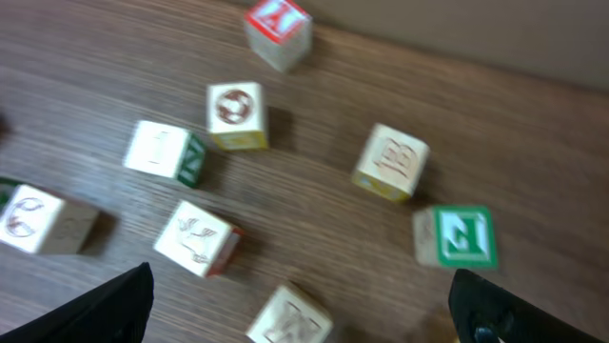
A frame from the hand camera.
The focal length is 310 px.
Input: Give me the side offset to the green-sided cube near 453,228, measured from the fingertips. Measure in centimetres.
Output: Should be 7.7 centimetres right.
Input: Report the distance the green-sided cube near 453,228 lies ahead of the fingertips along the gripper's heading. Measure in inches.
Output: That'd be 2.3 inches.
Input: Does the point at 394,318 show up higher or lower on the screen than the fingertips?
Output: In the photo, the point at 394,318 appears lower than the fingertips.
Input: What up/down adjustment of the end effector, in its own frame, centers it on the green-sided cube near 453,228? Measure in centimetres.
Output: You'd move 2.1 centimetres down.
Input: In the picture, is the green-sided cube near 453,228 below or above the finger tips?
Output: In the picture, the green-sided cube near 453,228 is above the finger tips.
